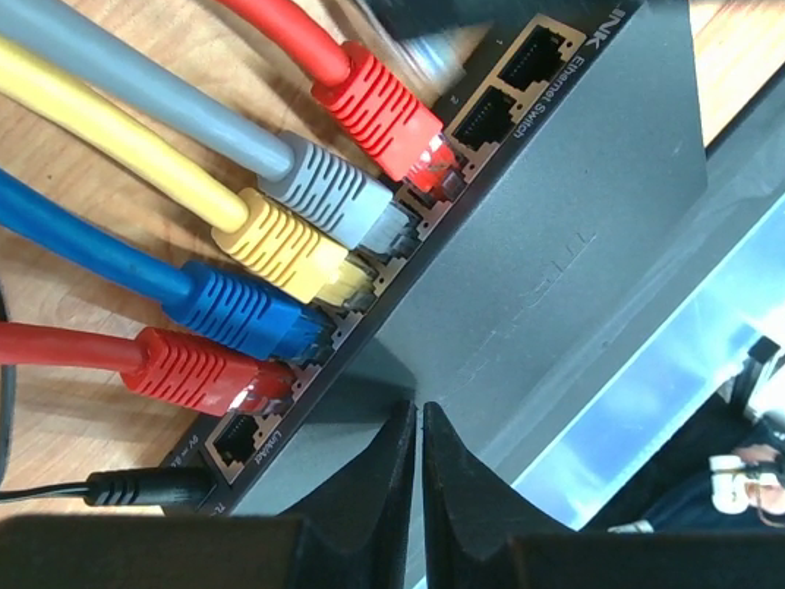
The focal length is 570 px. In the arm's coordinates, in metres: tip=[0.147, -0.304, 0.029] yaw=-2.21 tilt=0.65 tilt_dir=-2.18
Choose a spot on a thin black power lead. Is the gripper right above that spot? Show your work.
Thin black power lead: pixel (3, 446)
Spot straight below the gripper: (359, 354)
Error right in the picture ≈ -0.079 m
Error up in the picture ≈ 0.034 m (as if seen from straight overhead; perspective puts the point's pixel below the landing spot)
Picture right, in the arm's axes = (cos(yaw), sin(yaw)) = (cos(-2.21), sin(-2.21)) = (-0.597, -0.803)
Picture up, in the arm's axes = (-sin(yaw), cos(yaw)) = (0.803, -0.597)
Move = error right × picture right + error up × picture up = -0.079 × (-0.597, -0.803) + 0.034 × (0.803, -0.597) = (0.074, 0.043) m
Target = tip + move = (0.147, -0.304) + (0.074, 0.043) = (0.221, -0.261) m
Length of the move = √(0.074² + 0.043²) = 0.086 m
Lined up (within 0.02 m)? 0.086 ≥ 0.02, so no
